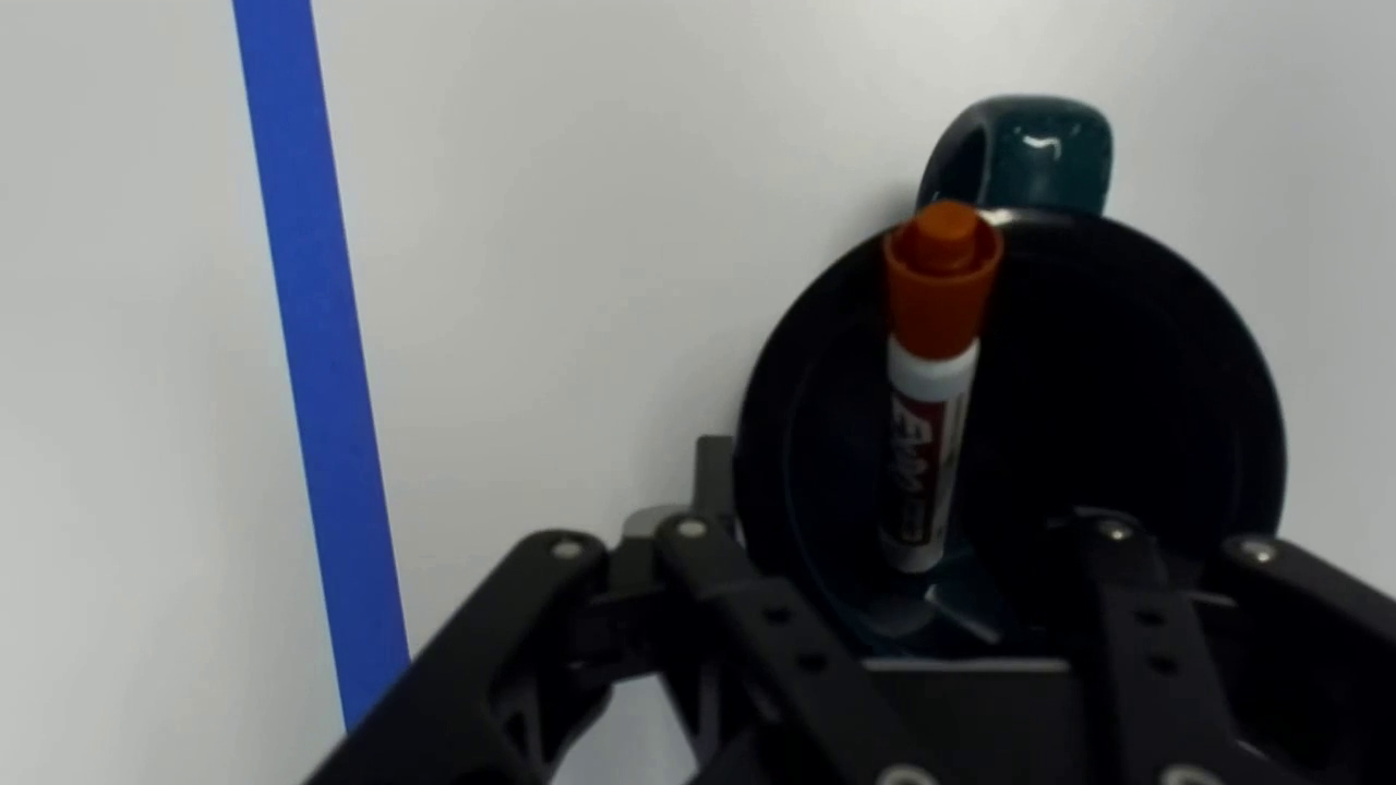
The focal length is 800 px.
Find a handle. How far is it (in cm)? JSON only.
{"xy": [1046, 165], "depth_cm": 16.4}
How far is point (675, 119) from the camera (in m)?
0.239
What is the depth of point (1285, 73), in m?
0.232
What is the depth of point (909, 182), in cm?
23.7
